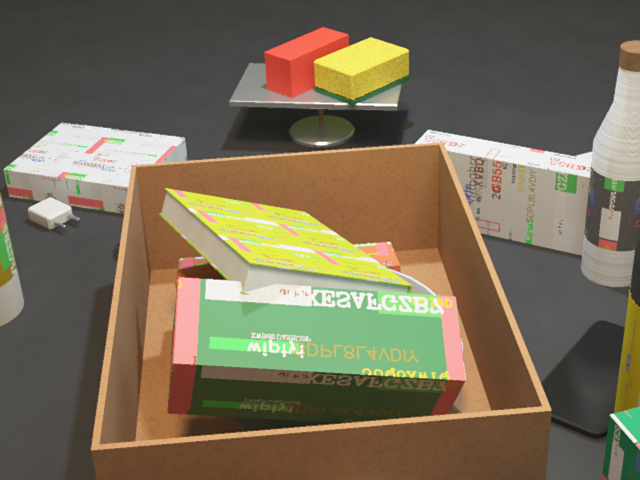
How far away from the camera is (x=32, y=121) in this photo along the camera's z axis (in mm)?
1428

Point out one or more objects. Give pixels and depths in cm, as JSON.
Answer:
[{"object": "charger", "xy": [51, 214], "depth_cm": 118.2}]

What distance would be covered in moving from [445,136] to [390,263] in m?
0.236

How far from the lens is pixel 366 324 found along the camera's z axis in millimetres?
782

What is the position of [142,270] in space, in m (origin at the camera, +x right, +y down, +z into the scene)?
(-0.166, 0.029, 1.028)

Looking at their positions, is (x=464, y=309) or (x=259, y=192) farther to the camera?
(x=259, y=192)

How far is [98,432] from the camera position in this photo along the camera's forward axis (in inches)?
28.34

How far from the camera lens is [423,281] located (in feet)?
3.498

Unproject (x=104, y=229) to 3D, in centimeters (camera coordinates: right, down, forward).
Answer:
(-23.2, -1.1, 118.3)

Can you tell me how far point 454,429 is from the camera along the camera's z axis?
0.721m

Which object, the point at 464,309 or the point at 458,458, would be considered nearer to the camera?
the point at 458,458

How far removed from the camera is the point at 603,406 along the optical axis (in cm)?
89.1

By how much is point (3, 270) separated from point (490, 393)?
1.507 feet

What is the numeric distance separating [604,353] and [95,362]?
17.63 inches

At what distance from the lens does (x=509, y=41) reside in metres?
1.598

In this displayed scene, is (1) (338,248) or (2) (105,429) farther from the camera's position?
(1) (338,248)

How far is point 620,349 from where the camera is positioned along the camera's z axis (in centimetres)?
95.4

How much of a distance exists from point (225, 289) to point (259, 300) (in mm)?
25
